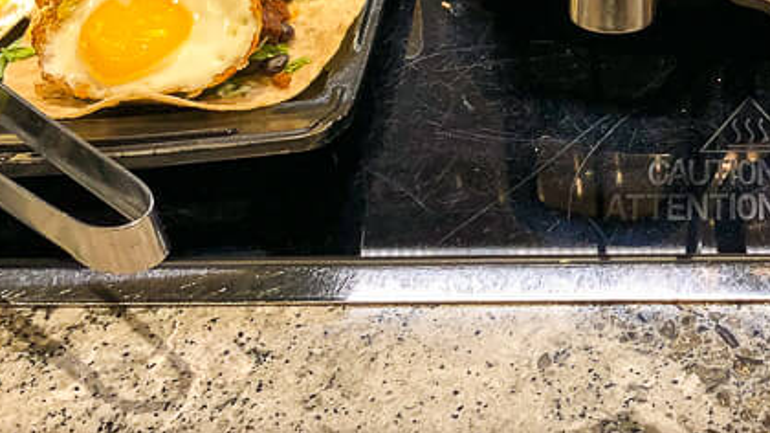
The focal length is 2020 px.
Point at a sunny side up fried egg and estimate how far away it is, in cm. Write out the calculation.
Location: (149, 26)
Edges: (37, 48), (259, 6)
Span in the image = √((259 - 37)² + (48 - 6)²) = 226 px
True span ≈ 9.7 cm
Depth = focal length · true span / span in the image = 2020 · 9.7 / 226 = 86.7 cm
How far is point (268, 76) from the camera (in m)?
0.868
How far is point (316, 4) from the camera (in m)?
0.898
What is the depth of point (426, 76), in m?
0.917
